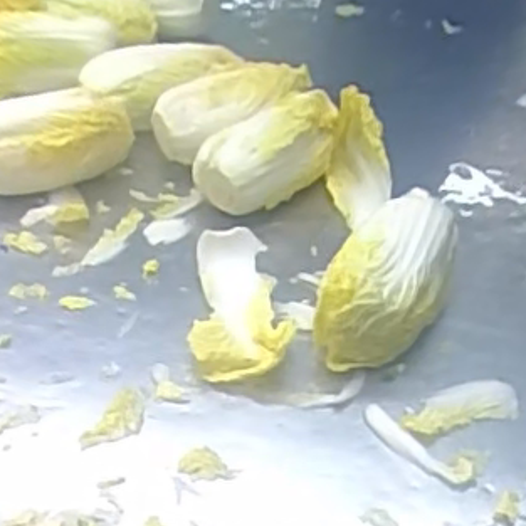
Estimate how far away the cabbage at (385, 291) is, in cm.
64.0
